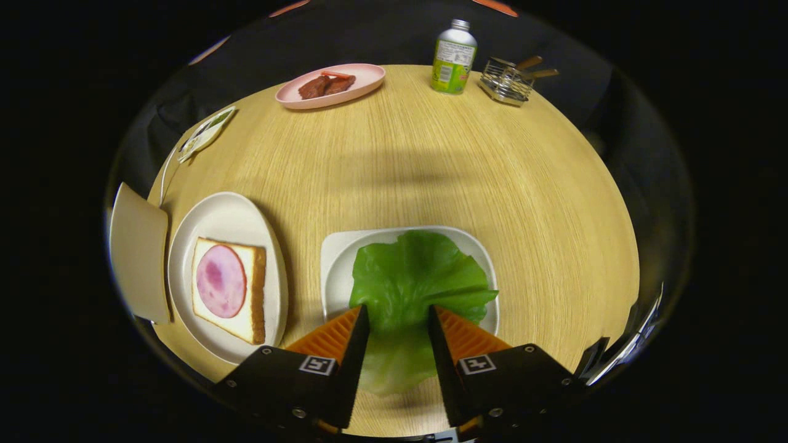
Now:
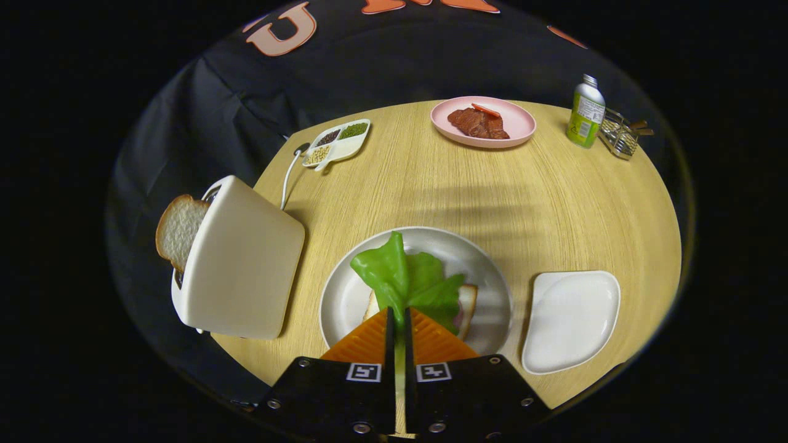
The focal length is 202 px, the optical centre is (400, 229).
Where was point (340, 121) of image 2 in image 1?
[218, 112]
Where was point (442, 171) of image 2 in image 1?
[266, 139]
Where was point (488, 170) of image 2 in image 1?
[310, 128]
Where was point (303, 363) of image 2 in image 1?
on the gripper
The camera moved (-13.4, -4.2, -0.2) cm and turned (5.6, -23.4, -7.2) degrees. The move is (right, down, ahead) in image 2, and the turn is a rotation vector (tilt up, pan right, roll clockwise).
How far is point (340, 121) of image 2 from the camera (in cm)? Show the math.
Same point in image 1: (218, 112)
Lens distortion: too large to triangulate
Depth ≈ 49.9 cm
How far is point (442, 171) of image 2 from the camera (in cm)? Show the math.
Same point in image 1: (266, 139)
Lens distortion: too large to triangulate
Depth ≈ 28.8 cm
